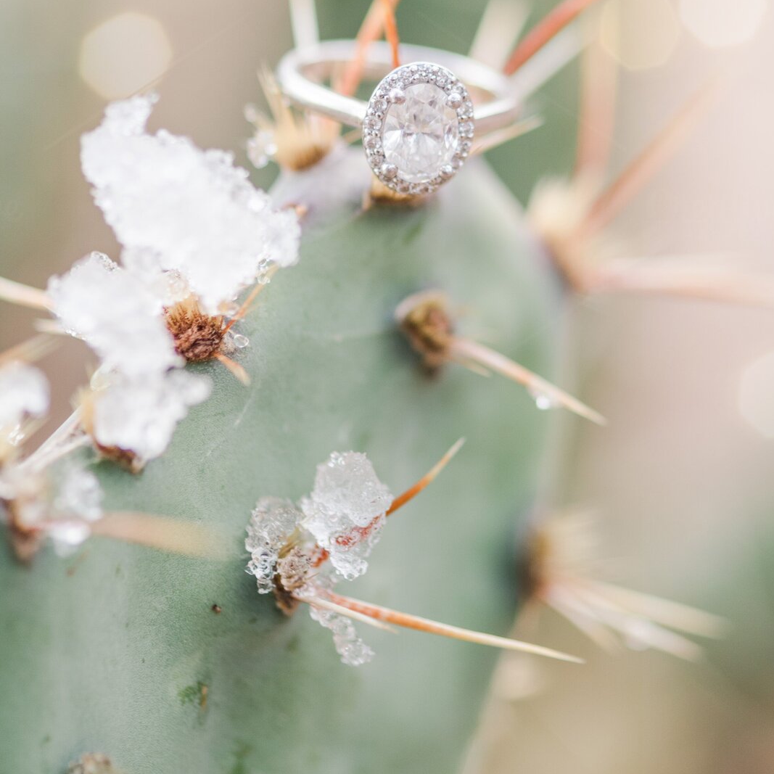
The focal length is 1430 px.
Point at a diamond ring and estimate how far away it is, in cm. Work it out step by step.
Location: (403, 106)
Edges: (278, 75), (503, 127)
Size in the image = √((503 − 278)² + (127 − 75)²) = 231 px
Physical size ≈ 1.9 cm
Distance from the camera = focal length × physical size ÷ size in the image = 1430 × 1.9 ÷ 231 = 11.8 cm
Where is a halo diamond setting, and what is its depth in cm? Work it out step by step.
Location: (418, 128)
Edges: (405, 194), (431, 64)
Size in the image = √((431 − 405)² + (194 − 64)²) = 133 px
Physical size ≈ 1.1 cm
Distance from the camera = focal length × physical size ÷ size in the image = 1430 × 1.1 ÷ 133 = 11.8 cm
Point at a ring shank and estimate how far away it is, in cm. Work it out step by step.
Location: (377, 64)
Edges: (278, 72), (513, 90)
Size in the image = √((513 − 278)² + (90 − 72)²) = 236 px
Physical size ≈ 2.3 cm
Distance from the camera = focal length × physical size ÷ size in the image = 1430 × 2.3 ÷ 236 = 13.9 cm
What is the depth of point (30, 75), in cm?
21.9
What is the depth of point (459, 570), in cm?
13.8
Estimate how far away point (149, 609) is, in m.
0.103
